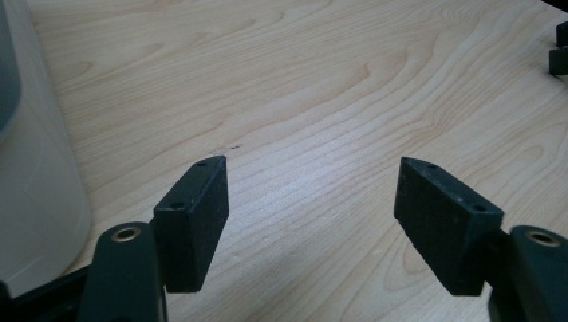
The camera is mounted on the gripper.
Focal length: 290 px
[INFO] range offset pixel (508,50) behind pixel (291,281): 0.155 m
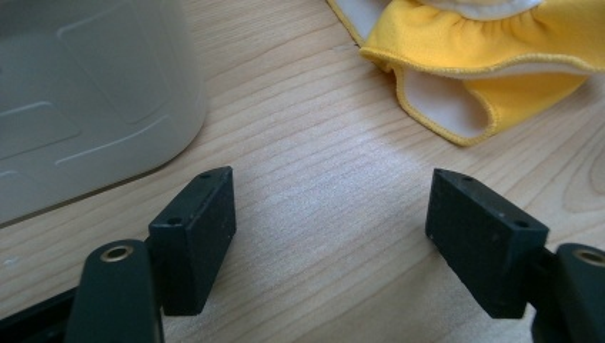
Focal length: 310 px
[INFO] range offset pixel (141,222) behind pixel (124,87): 0.023 m
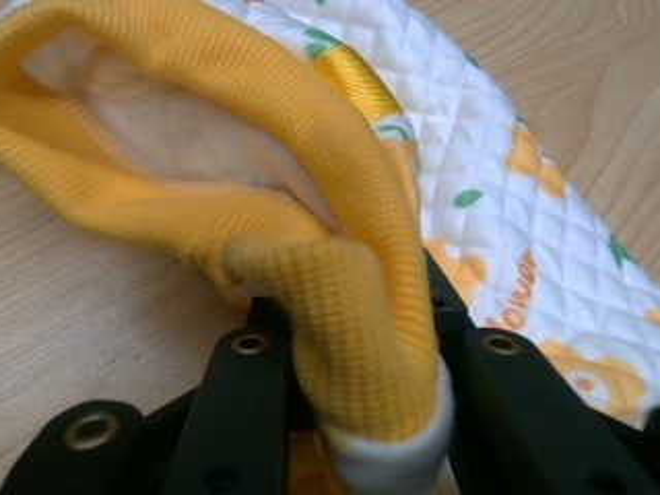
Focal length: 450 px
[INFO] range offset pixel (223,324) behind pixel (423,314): 0.060 m
